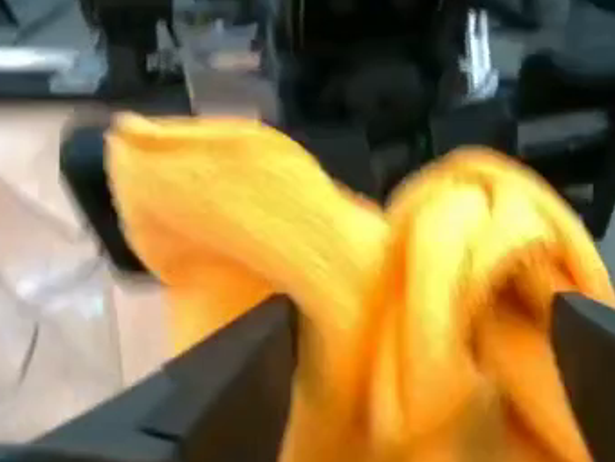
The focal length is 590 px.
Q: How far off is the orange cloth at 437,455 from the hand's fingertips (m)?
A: Roughly 0.02 meters.
